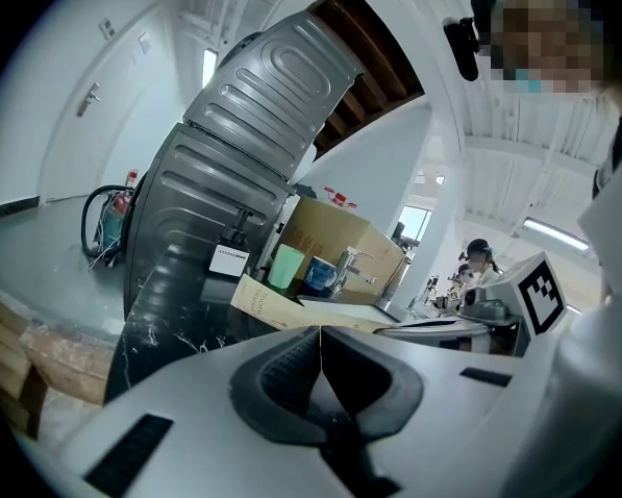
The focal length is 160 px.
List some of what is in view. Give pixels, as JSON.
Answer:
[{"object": "box", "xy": [269, 301]}]

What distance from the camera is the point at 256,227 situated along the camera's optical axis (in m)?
0.61

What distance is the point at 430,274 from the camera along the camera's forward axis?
4.820 feet

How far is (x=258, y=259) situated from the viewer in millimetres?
670

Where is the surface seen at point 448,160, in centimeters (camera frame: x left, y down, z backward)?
(-167.1, -109.3, -138.2)

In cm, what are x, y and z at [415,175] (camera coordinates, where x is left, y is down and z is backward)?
(-83.9, -60.2, -105.8)

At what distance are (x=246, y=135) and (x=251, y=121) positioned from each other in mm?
58

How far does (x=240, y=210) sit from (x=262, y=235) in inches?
14.31

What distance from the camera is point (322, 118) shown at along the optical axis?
57.8 centimetres

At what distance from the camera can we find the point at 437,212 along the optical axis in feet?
4.91

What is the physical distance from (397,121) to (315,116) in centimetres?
133.1

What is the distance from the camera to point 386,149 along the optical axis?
125.7 cm

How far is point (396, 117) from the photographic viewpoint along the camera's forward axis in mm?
1246

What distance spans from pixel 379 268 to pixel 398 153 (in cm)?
110.5

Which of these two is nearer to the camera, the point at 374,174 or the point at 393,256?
the point at 393,256

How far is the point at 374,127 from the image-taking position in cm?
143.3

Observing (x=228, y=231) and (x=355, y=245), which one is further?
(x=355, y=245)

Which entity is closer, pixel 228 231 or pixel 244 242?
pixel 228 231
